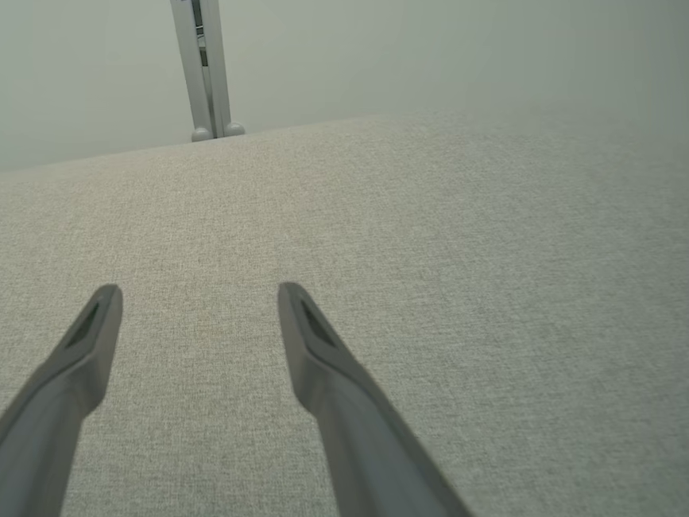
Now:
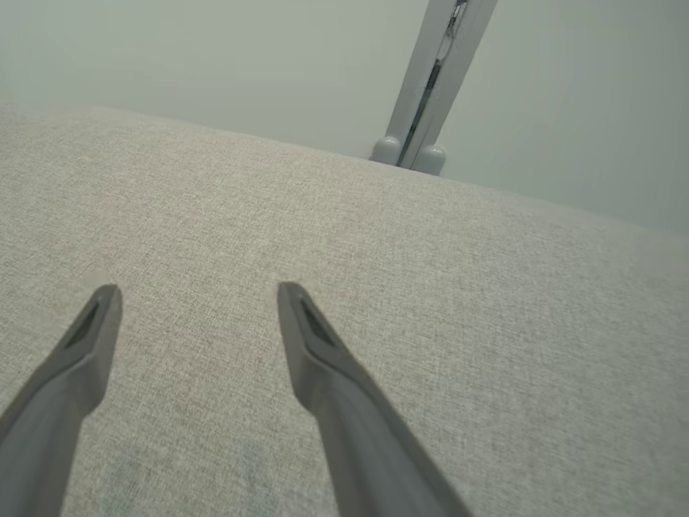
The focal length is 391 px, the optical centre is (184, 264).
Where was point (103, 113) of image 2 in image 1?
out of view
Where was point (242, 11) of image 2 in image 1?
[47, 74]
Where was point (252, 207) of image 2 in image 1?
[63, 201]
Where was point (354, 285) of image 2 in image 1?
[125, 218]
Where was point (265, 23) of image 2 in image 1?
[69, 77]
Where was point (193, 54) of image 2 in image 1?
[24, 118]
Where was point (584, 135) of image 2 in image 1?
[321, 77]
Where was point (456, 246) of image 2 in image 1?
[191, 175]
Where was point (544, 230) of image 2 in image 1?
[252, 146]
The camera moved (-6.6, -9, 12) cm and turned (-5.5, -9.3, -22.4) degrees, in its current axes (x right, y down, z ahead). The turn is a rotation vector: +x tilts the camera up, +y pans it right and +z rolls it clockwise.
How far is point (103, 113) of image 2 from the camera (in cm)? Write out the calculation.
Same point in image 1: out of view, so can't triangulate
Depth by eye: about 41.5 cm
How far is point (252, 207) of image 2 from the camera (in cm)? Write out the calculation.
Same point in image 1: (63, 201)
Lens distortion: small
Without the rotation = (63, 201) rotated by (5.5, 9.3, 22.4) degrees = (166, 136)
Disparity in x = 166 - 252 = -86 px
Pixels from centre = 166 - 184 = -18 px
Depth = (focal length * move right - pixels from centre * move ahead) / disparity = (391 * (-6.6) - (-18) * 12) / (-86) = (-2580.6 - (-216)) / (-86) = -2364.6 / (-86) = 27.5 cm
